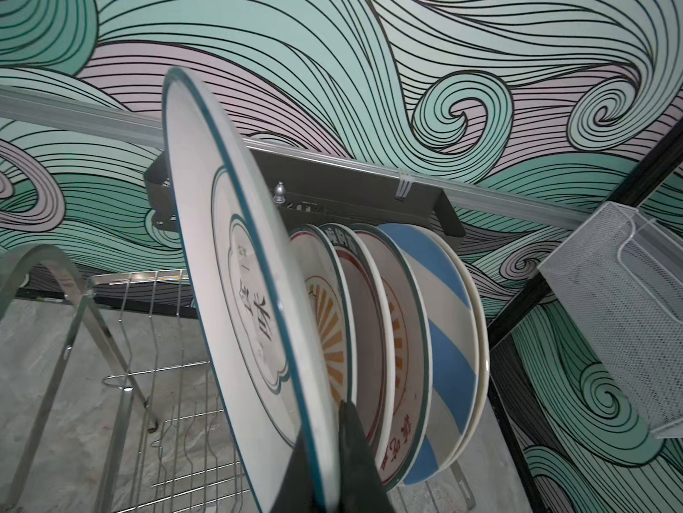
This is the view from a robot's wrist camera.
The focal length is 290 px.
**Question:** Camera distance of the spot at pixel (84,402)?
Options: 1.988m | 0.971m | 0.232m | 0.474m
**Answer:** 0.474m

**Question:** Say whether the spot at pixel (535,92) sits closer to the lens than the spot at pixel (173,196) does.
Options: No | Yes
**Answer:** No

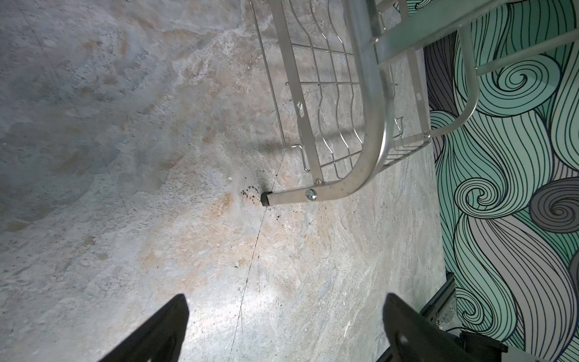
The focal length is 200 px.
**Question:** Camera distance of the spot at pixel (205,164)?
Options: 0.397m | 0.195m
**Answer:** 0.195m

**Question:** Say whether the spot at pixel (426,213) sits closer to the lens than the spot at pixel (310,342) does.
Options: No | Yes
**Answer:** No

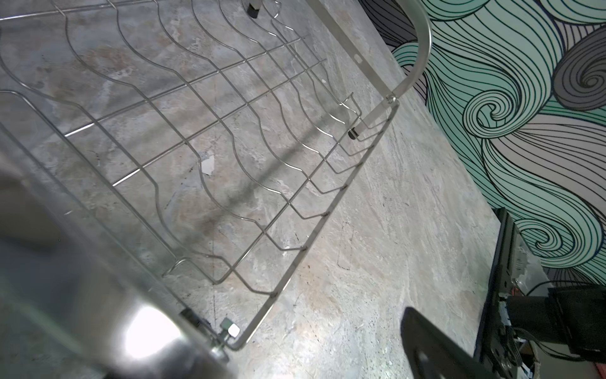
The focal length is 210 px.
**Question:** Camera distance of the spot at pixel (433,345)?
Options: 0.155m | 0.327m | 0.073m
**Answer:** 0.073m

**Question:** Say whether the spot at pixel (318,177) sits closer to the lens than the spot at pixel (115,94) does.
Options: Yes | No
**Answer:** No

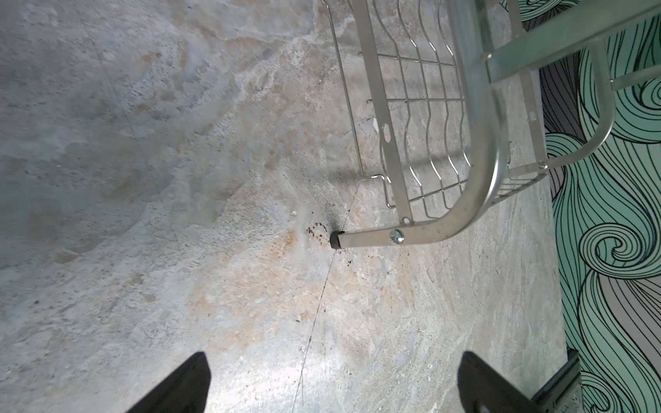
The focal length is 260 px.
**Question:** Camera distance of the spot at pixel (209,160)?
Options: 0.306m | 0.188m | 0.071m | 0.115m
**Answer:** 0.188m

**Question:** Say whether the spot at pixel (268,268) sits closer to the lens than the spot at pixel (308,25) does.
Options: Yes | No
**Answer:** Yes

